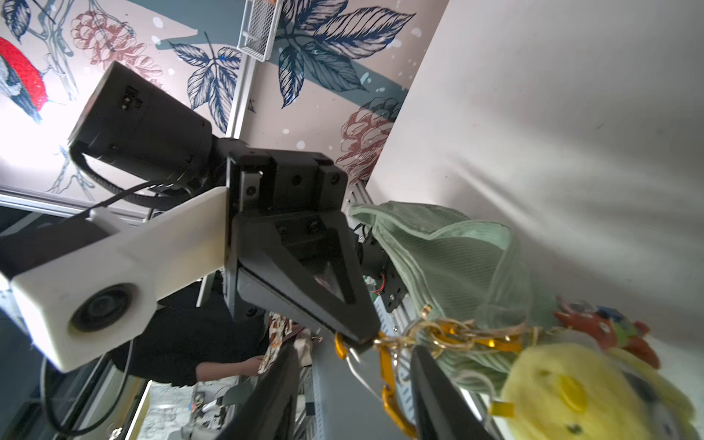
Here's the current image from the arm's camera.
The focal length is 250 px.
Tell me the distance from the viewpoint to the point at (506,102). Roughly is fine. 333 millimetres.
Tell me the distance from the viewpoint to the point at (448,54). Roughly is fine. 471 millimetres.
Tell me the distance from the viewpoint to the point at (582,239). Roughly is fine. 228 millimetres.
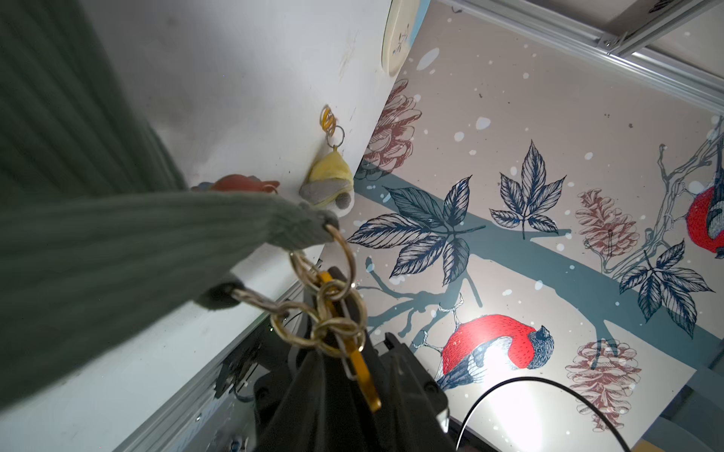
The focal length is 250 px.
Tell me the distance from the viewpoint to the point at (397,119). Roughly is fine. 670 millimetres.
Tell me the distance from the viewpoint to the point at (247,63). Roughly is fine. 155 millimetres.
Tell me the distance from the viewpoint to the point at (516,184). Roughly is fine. 636 millimetres.
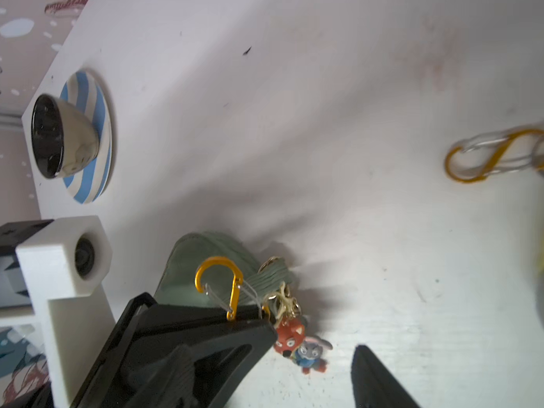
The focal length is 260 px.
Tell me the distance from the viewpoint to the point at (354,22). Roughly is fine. 200 millimetres.
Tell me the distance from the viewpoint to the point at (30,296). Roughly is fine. 111 millimetres.
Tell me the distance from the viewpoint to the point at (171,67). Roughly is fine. 316 millimetres.
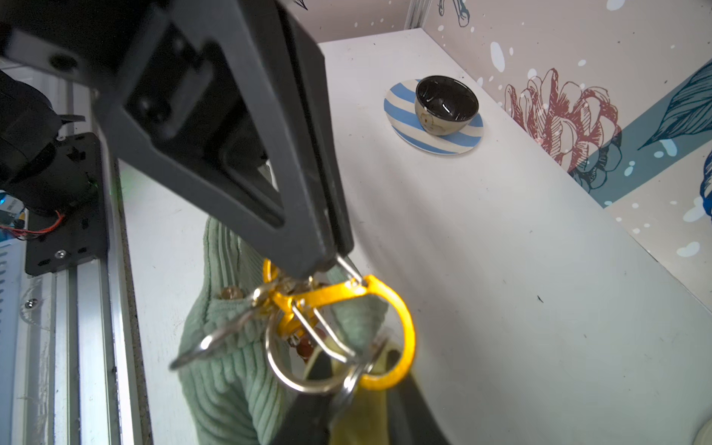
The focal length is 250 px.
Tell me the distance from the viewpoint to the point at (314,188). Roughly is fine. 68 millimetres.
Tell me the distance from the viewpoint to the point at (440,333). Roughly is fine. 313 millimetres.
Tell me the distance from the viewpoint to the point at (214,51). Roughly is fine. 62 millimetres.
